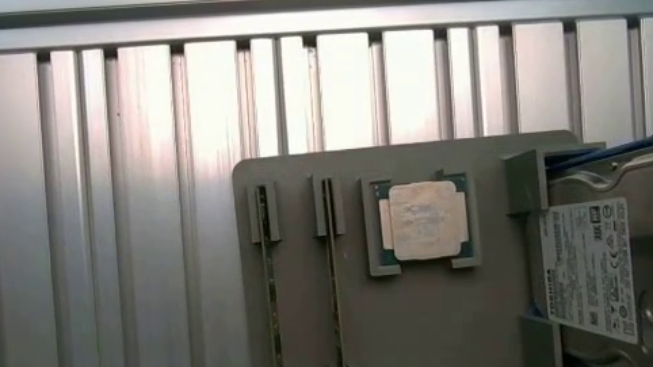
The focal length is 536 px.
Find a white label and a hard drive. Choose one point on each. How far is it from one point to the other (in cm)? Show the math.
White label: at (587, 270), depth ≈ 25.3 cm
Hard drive: at (648, 260), depth ≈ 21.0 cm
Difference across the image ≈ 0.5 cm
Depth difference = 25.3 - 21.0 = 4.3 cm
Total distance = √(difference across the image² + depth difference²) = √(0.5² + 4.3²) = 4.3 cm
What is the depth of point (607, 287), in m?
0.24
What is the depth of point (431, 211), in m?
0.30
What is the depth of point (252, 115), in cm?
32.1
